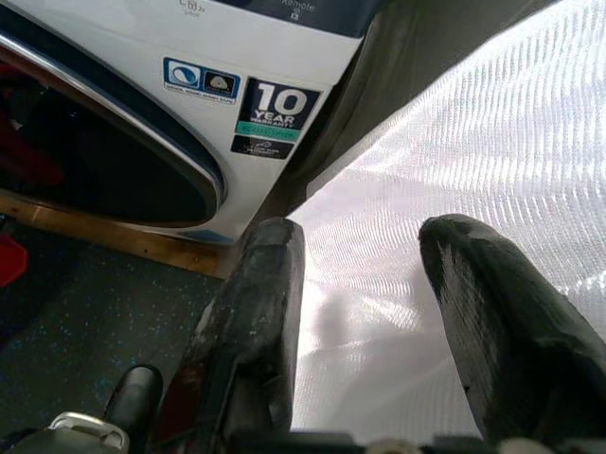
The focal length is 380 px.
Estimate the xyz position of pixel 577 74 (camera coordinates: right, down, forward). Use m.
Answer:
(0.080, -0.043, 0.112)

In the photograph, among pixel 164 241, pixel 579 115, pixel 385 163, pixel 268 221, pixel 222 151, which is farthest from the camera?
pixel 164 241

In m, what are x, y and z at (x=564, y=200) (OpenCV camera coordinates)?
(0.070, -0.006, 0.102)

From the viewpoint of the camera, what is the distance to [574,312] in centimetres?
6.1

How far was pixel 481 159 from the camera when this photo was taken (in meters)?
0.131

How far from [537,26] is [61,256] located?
75.5 cm

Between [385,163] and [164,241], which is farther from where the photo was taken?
[164,241]

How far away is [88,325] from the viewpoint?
0.645m

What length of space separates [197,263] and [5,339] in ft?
1.086

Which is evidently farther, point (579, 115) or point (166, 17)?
point (166, 17)

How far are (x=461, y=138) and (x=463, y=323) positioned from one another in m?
0.086

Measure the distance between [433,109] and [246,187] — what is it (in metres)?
0.293

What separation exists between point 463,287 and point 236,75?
0.715ft

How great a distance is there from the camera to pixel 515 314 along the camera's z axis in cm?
6.1

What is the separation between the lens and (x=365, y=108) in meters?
0.314

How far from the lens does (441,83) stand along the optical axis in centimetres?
14.6

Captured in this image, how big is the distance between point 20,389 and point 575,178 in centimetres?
77.5

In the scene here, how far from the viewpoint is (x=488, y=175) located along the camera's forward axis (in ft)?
0.415

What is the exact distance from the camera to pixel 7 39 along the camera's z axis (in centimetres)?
21.6

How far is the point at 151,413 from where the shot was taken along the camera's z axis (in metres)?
0.627

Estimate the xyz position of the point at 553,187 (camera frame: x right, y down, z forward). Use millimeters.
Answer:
(69, -9, 106)

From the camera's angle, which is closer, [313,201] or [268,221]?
[268,221]

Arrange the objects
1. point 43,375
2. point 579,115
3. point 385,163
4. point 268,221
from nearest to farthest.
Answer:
point 268,221
point 579,115
point 385,163
point 43,375
